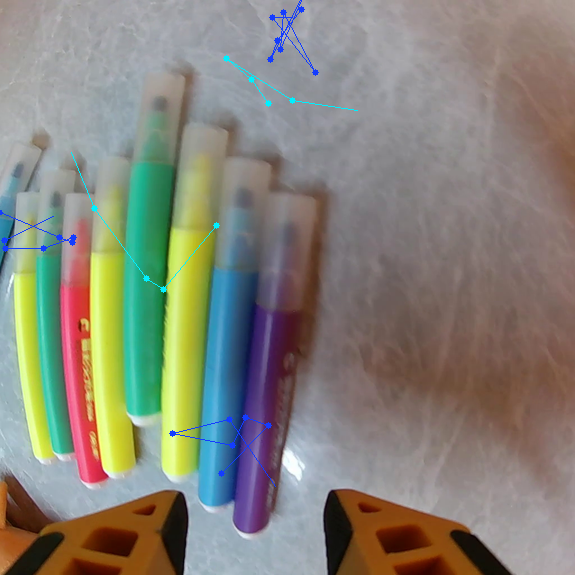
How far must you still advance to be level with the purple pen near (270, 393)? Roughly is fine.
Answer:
0.04 m.
